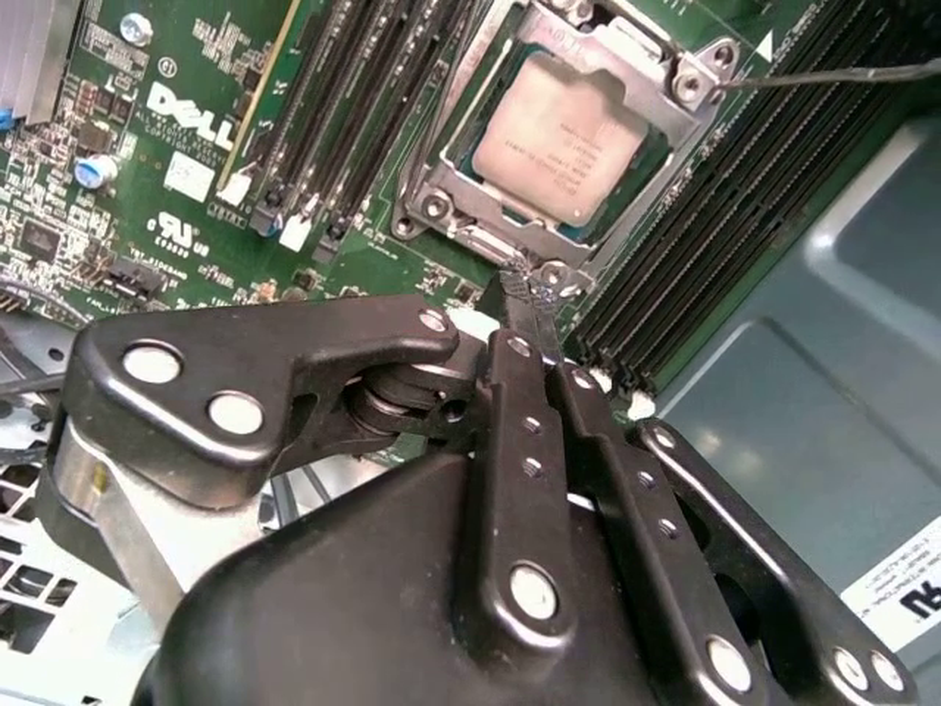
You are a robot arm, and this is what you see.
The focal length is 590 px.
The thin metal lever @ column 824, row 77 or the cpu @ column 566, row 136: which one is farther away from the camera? the cpu
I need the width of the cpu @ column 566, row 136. approx. 4.3 centimeters
